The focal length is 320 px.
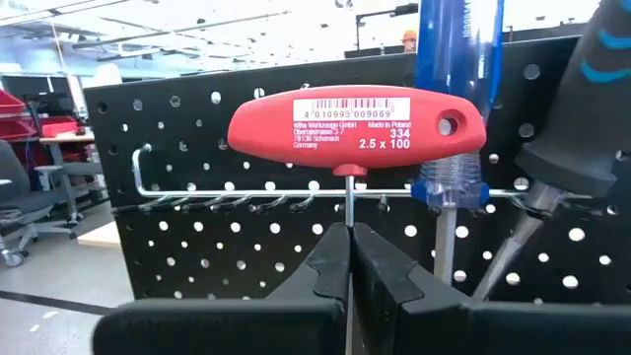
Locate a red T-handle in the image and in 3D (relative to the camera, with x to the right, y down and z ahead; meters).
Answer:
(355, 122), at (0.011, -0.016, 0.090)

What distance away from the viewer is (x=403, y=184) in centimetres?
16.1

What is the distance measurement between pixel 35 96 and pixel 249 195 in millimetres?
4311

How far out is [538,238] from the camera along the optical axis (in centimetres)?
15.3

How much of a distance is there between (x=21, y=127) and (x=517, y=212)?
13.948 ft

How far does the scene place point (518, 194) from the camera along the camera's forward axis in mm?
141

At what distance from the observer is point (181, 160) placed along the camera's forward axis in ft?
0.610

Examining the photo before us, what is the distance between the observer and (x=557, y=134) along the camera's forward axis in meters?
0.120

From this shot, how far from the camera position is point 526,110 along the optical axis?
140mm

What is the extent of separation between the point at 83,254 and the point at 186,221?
10.494 ft

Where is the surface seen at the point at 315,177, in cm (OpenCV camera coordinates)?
(0.0, -0.1, 17.1)

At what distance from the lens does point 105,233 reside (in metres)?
1.145

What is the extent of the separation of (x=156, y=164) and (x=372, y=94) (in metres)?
0.151

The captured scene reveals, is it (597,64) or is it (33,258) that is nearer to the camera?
(597,64)

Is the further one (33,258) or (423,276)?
(33,258)

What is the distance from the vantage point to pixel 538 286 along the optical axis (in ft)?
0.522

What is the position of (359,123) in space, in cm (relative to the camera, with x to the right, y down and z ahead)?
(1.2, -1.6, 9.0)

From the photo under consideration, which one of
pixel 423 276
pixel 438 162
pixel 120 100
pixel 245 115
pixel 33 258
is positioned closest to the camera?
pixel 423 276

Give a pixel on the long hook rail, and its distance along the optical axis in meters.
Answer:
(228, 192), 0.182 meters
